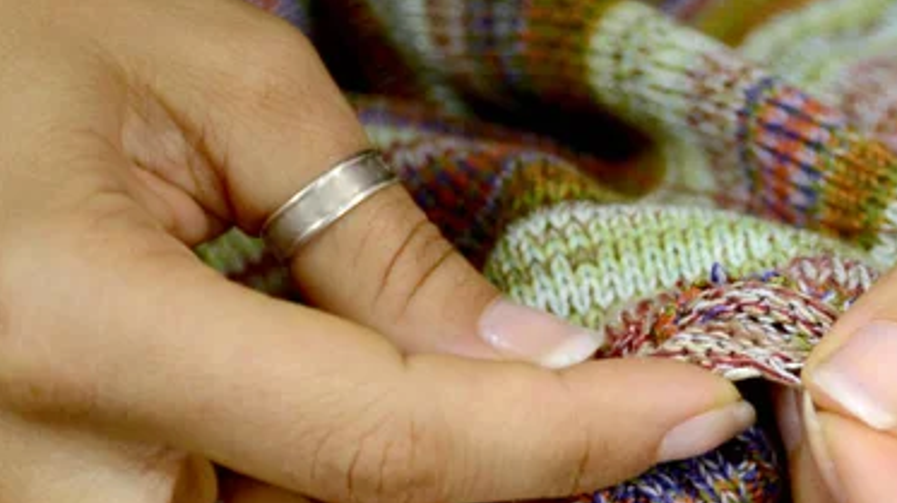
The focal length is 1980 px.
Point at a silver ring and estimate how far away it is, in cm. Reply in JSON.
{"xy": [325, 203], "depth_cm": 26.3}
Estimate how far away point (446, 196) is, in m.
0.299
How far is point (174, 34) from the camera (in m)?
0.264
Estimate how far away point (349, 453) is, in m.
0.243
